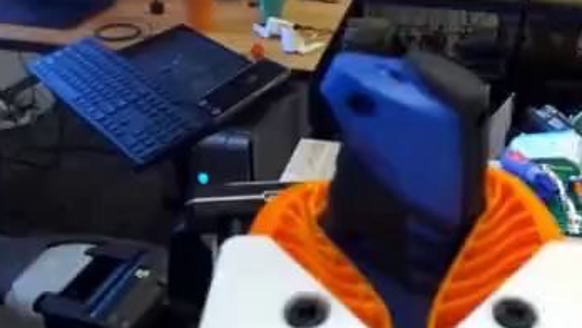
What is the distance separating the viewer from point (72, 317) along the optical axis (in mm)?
371

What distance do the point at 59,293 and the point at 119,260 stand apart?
0.038 m

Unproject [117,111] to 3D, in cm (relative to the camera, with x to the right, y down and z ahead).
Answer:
(-27.2, -8.6, 103.9)

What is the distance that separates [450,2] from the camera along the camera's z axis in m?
1.957

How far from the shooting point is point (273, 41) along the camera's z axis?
1.554 m

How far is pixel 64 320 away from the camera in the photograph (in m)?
0.374

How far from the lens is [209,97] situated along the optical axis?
1.031m

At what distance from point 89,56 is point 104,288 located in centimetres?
88.2

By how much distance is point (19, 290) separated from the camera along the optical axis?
1.297 ft

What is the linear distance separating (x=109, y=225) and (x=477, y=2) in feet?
4.700

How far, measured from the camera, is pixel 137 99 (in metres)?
1.054

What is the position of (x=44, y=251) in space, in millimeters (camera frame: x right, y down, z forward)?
(-153, 55, 421)

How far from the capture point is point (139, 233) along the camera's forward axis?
2.131m

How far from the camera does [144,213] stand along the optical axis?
2.230 m

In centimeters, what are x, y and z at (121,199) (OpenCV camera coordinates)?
(-58.7, 12.5, 230.0)

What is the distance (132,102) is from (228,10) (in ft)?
2.492

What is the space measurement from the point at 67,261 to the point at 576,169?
69.5 centimetres
